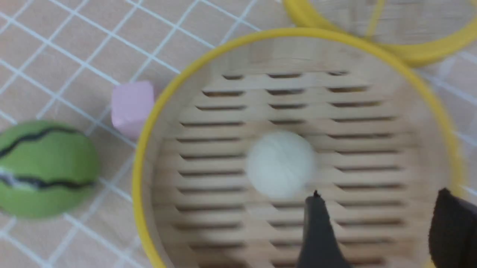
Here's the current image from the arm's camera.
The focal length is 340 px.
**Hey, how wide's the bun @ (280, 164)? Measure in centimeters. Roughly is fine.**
Roughly 5 centimeters.

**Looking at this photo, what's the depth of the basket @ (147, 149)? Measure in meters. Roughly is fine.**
0.24 meters or so.

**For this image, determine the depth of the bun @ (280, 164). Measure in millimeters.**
I'd say 227 millimeters.

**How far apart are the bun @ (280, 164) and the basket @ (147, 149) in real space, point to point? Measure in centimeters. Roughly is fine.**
Close to 9 centimeters.

